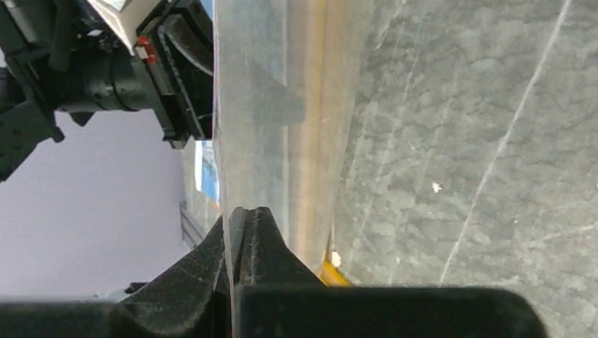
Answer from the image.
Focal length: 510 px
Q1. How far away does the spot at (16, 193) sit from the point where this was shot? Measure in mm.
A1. 767

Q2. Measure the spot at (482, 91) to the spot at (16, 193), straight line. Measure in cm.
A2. 74.5

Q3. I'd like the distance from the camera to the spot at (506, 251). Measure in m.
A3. 0.259

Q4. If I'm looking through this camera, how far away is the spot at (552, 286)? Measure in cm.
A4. 23.9

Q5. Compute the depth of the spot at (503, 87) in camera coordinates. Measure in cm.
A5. 24.4

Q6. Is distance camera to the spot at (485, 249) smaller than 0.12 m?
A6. No.

